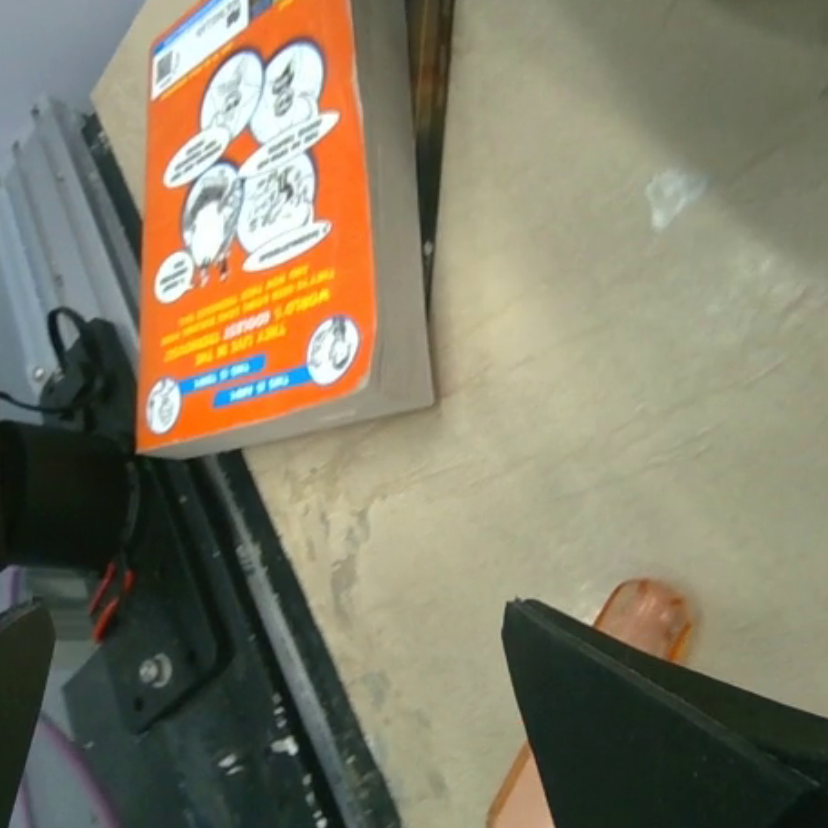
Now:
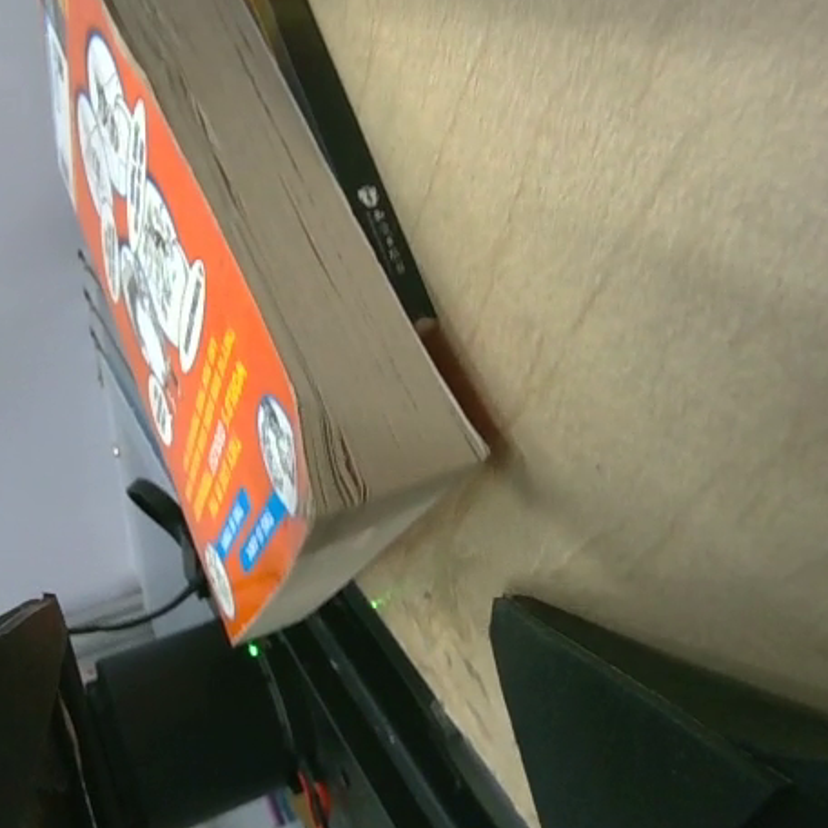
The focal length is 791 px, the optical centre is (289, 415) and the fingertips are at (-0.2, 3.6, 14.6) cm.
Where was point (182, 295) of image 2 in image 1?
[288, 230]
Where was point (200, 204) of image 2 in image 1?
[361, 198]
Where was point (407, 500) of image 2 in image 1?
[386, 407]
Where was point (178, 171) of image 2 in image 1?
[352, 171]
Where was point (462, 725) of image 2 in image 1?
[292, 553]
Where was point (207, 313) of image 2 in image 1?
[312, 252]
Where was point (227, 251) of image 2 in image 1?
[368, 233]
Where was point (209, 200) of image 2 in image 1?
[371, 201]
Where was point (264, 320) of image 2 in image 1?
[374, 280]
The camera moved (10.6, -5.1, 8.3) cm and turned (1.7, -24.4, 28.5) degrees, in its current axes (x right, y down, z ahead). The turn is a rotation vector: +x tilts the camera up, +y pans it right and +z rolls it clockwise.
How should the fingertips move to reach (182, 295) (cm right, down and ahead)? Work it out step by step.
In image 1: (288, 230)
Lens distortion: small
Corrected for the turn = (288, 230) rotated by (-1.7, 24.4, -28.5) degrees = (537, 180)
Disparity in x = 537 - 182 = 355 px
Pixels from centre = 537 - 289 = 248 px
Depth = (focal length · move right - pixels from centre · move ahead) / disparity = (791 · 10.6 - 248 · 8.3) / 355 = (8384.6 - 2058.4) / 355 = 6326.2 / 355 = 17.8 cm
Right of the camera = (x - centre x) · depth / focal length = (182 - 289) · 17.8 / 791 = -2.4 cm
Down from the camera = (y - centre y) · depth / focal length = (295 - 415) · 17.8 / 791 = -2.7 cm
From the fingertips = (right, down, depth) - fingertips = (-2.4, -2.7, 17.8) - (-0.2, 3.6, 14.6) = (-2.2, -6.3, 3.2) cm
If I closed now, would that point be between the fingertips? no
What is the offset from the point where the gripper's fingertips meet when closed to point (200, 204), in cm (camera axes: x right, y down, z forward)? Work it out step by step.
In image 1: (361, 198)
Lens distortion: small
Corrected for the turn = (361, 198) rotated by (-1.7, 24.4, -28.5) degrees = (593, 104)
Disparity in x = 593 - 200 = 393 px
Pixels from centre = 593 - 289 = 304 px
Depth = (focal length · move right - pixels from centre · move ahead) / disparity = (791 · 10.6 - 304 · 8.3) / 393 = (8384.6 - 2523.2) / 393 = 5861.4 / 393 = 14.9 cm
Right of the camera = (x - centre x) · depth / focal length = (200 - 289) · 14.9 / 791 = -1.7 cm
Down from the camera = (y - centre y) · depth / focal length = (204 - 415) · 14.9 / 791 = -4.0 cm
From the fingertips = (right, down, depth) - fingertips = (-1.7, -4.0, 14.9) - (-0.2, 3.6, 14.6) = (-1.5, -7.6, 0.3) cm
If I closed now, would that point be between the fingertips? no
